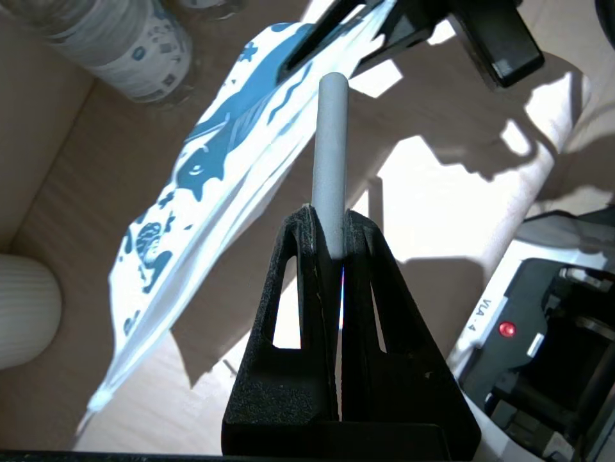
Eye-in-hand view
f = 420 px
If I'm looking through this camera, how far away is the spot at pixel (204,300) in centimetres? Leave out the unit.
31.3
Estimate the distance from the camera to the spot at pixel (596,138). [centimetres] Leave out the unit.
92.3
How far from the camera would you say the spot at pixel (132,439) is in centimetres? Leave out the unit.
31.2
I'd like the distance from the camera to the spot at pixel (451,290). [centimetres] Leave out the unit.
28.0
